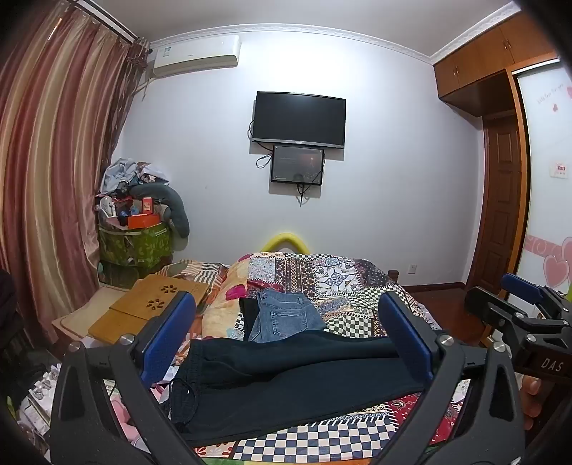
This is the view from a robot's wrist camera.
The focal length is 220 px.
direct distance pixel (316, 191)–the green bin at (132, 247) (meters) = 1.5
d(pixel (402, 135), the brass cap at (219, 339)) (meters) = brass cap not visible
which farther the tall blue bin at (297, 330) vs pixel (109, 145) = not in the image
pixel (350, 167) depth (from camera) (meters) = 1.7
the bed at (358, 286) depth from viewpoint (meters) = 0.9
